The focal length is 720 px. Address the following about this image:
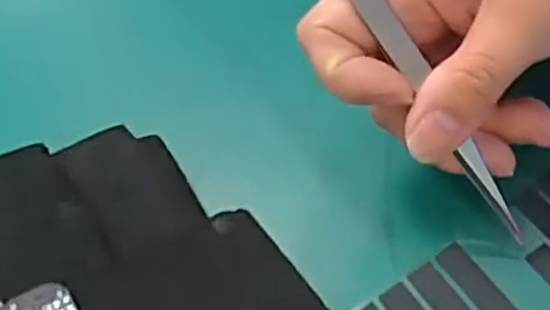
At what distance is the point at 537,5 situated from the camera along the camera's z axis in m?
0.217

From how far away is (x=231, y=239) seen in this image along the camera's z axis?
0.231 meters

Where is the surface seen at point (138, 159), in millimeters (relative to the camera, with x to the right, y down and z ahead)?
(-48, 1, 281)

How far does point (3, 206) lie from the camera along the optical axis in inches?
9.47

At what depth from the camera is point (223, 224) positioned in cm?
23.5

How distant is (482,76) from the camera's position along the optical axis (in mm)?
215

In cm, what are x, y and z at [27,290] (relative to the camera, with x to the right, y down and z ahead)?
(-6.4, 3.5, 21.7)

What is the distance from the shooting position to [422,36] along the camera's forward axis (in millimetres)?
237

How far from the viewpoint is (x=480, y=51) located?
0.216 meters

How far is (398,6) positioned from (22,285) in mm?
134

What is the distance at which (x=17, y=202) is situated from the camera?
0.793ft

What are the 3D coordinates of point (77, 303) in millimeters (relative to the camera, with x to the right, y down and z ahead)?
(-51, 39, 214)

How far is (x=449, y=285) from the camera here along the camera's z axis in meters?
0.246

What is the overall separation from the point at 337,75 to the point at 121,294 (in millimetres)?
87
